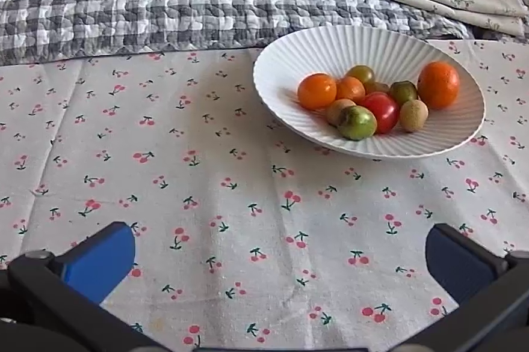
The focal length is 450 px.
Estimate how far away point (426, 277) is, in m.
0.280
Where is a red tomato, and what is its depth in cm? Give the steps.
Location: (381, 104)
Endpoints: (371, 93), (392, 127)
Apparent size = √((392 - 371)² + (127 - 93)²) = 40 px
True size ≈ 3.5 cm
Depth = focal length × true size / apparent size = 450 × 3.5 / 40 = 39.4 cm
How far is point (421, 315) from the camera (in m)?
0.256
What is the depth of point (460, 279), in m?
0.108
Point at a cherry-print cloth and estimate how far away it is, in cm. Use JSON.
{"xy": [271, 239], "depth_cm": 30.5}
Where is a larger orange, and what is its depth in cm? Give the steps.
Location: (437, 84)
Endpoints: (438, 61), (438, 109)
Apparent size = 109 - 61 = 48 px
True size ≈ 4.3 cm
Depth = focal length × true size / apparent size = 450 × 4.3 / 48 = 40.3 cm
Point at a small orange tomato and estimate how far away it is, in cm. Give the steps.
Location: (317, 90)
Endpoints: (296, 91), (336, 91)
Apparent size = 336 - 296 = 40 px
True size ≈ 3.4 cm
Depth = focal length × true size / apparent size = 450 × 3.4 / 40 = 38.2 cm
